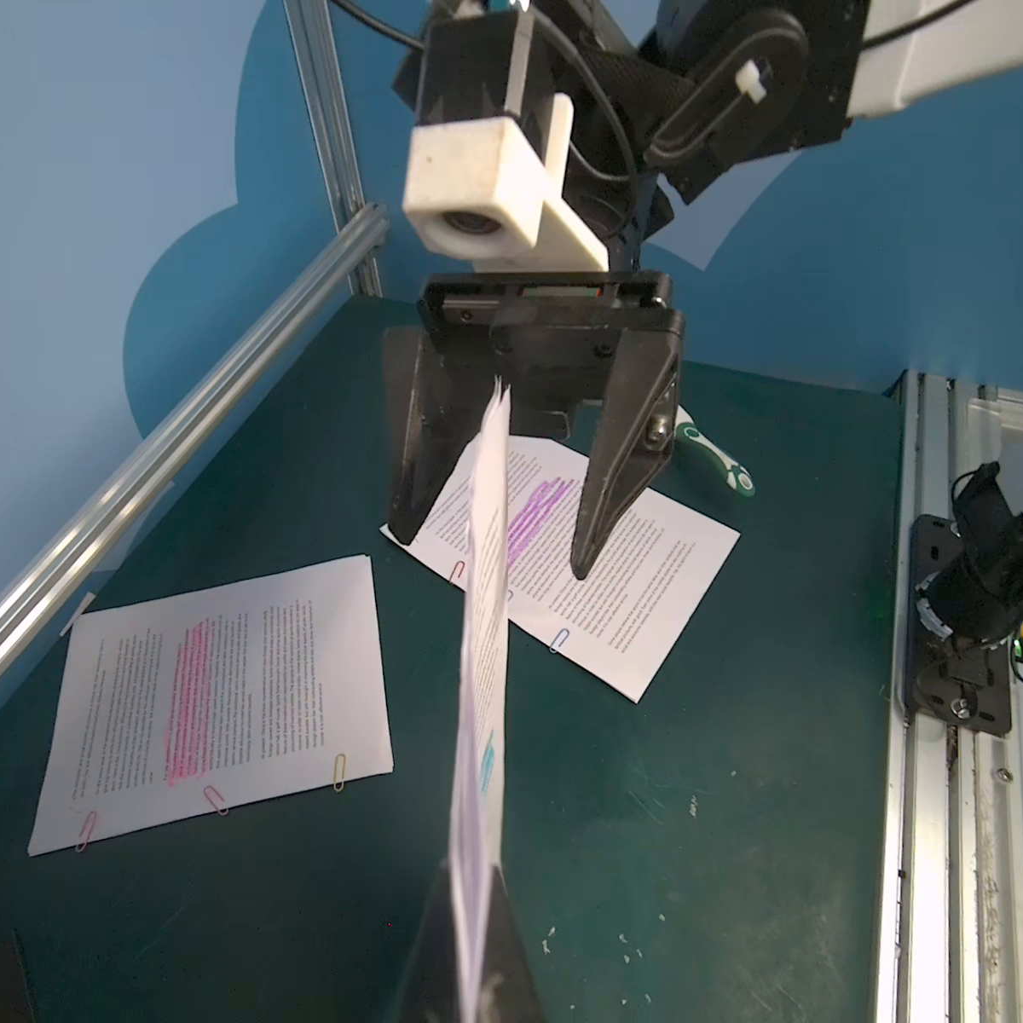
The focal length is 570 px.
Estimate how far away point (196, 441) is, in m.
0.583
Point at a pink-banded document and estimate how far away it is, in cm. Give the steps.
Position in the image: (223, 698)
Edge pixels: (51, 738), (382, 667)
Apparent span = √((382 - 51)² + (738 - 667)²) = 339 px
Physical span ≈ 29.1 cm
Depth = focal length × physical span / apparent span = 570 × 29.1 / 339 = 48.9 cm
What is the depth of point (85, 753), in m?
0.489
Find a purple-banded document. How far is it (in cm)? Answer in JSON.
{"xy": [631, 576], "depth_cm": 55.0}
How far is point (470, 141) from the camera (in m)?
0.148
